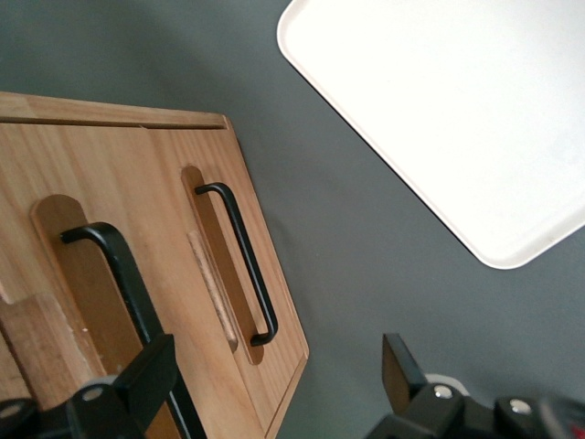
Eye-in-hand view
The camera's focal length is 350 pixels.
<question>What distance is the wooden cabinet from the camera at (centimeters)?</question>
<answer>19.0cm</answer>
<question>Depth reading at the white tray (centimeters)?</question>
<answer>36.4cm</answer>
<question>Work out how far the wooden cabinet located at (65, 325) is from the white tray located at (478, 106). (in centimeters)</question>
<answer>40.0cm</answer>
